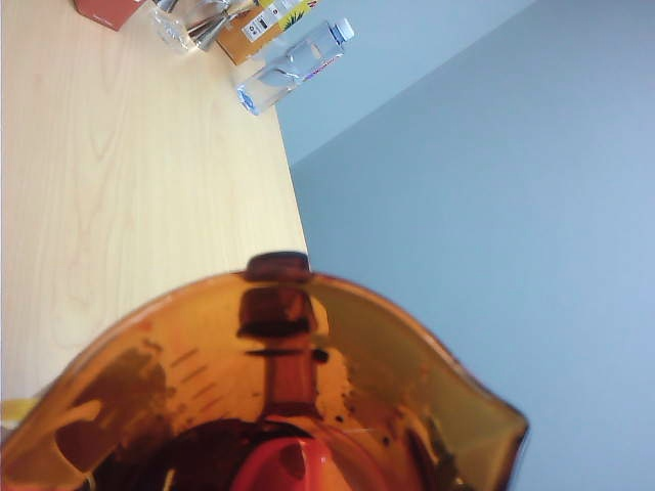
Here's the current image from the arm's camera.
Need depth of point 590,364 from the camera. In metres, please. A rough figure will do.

1.4

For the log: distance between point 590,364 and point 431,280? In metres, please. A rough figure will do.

0.6

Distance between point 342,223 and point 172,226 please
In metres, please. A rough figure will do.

1.8

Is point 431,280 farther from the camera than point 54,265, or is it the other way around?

point 431,280

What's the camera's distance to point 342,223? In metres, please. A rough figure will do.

2.3

